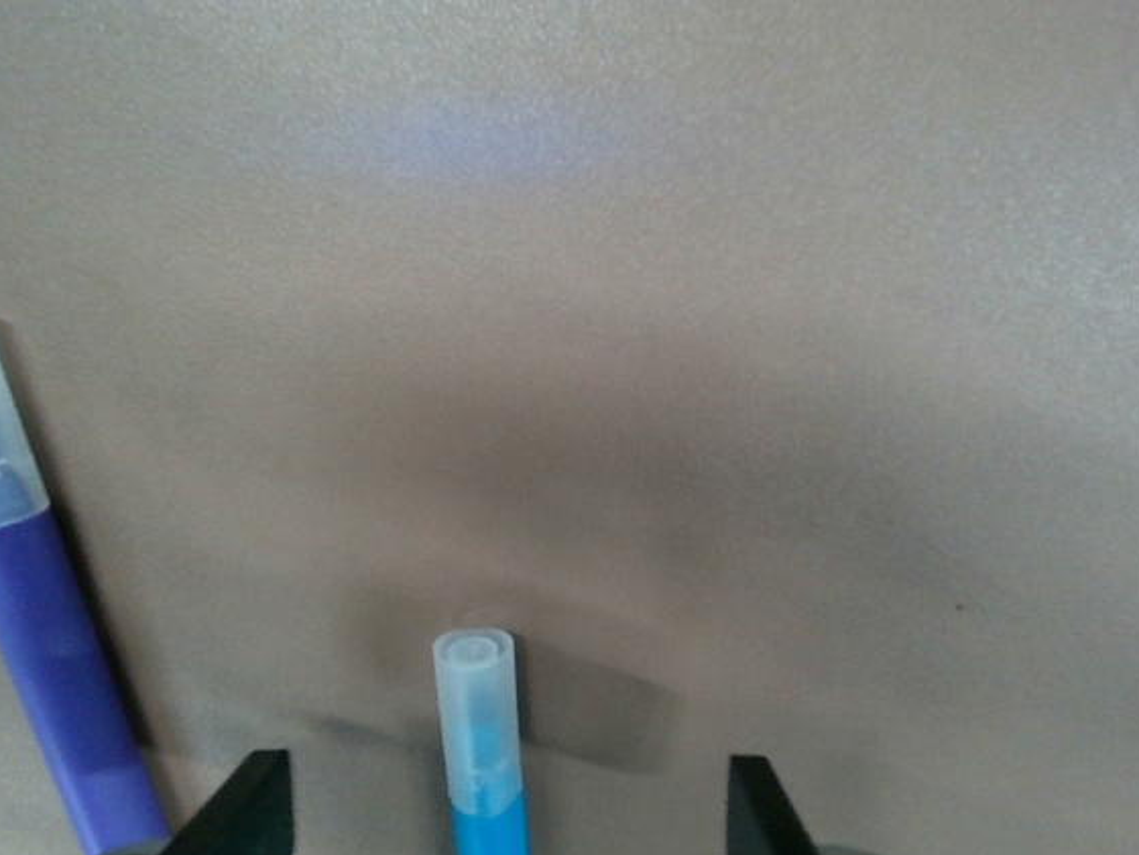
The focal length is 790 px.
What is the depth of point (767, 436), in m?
0.144
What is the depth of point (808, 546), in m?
0.151
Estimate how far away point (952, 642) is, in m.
0.159
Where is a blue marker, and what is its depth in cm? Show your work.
Position in the image: (487, 817)
Opposite edges: (453, 807), (526, 801)
Size in the image = sqrt((526 - 453)^2 + (807 - 801)^2) = 73 px
Real size: about 1.5 cm
Distance = focal length * real size / size in the image = 790 * 1.5 / 73 = 16.2 cm
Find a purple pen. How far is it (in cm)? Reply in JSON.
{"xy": [37, 652], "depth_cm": 14.6}
